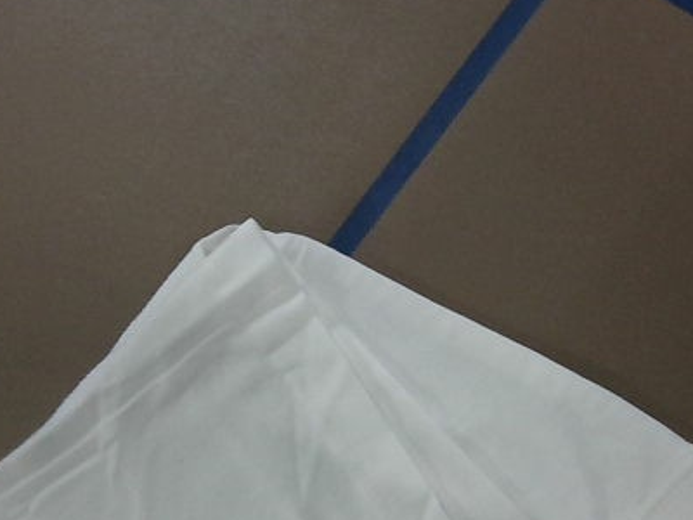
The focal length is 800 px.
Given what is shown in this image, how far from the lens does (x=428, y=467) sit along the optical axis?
27.0cm

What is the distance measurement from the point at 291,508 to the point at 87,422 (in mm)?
84

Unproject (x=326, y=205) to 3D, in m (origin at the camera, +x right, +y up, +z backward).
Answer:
(-0.007, 0.021, -0.301)

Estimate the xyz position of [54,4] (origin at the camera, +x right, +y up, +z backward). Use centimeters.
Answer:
(-12.1, 10.6, -33.6)

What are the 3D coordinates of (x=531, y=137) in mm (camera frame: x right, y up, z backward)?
(68, 45, -294)

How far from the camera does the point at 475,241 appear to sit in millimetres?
291

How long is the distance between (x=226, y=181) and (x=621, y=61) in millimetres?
154

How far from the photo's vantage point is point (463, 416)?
0.275m

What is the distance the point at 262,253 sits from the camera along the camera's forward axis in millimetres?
290

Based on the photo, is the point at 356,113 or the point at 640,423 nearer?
the point at 640,423

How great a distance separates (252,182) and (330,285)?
53 millimetres

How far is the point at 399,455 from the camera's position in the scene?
0.272 m

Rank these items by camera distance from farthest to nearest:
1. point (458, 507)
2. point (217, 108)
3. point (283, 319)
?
1. point (217, 108)
2. point (283, 319)
3. point (458, 507)

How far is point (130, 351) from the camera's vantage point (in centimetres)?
30.0

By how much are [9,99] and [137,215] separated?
77 millimetres

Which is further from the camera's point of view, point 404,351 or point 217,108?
point 217,108

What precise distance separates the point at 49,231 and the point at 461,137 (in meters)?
0.164

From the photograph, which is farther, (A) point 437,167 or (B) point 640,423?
(A) point 437,167

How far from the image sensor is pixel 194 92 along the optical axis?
31.8 cm

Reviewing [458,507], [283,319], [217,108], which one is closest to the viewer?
[458,507]

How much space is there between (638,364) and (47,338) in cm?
21.9

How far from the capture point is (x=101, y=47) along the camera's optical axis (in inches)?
12.93

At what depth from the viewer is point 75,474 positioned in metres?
0.297
